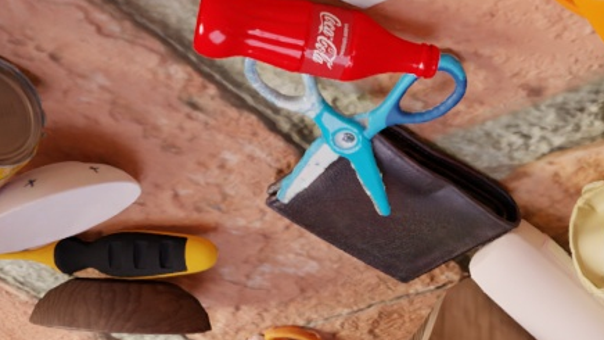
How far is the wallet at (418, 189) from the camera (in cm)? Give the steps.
Opposite edges: (268, 197), (521, 220)
True size ≈ 14.9 cm
Apparent size = √((521 − 268)² + (220 − 197)²) = 254 px
Focal length ≈ 1270 px
Distance = focal length × true size ÷ apparent size = 1270 × 14.9 ÷ 254 = 74.5 cm
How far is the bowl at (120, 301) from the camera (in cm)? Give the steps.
Opposite edges: (32, 311), (209, 318)
True size ≈ 11.5 cm
Apparent size = √((209 − 32)² + (318 − 311)²) = 177 px
Distance = focal length × true size ÷ apparent size = 1270 × 11.5 ÷ 177 = 82.5 cm
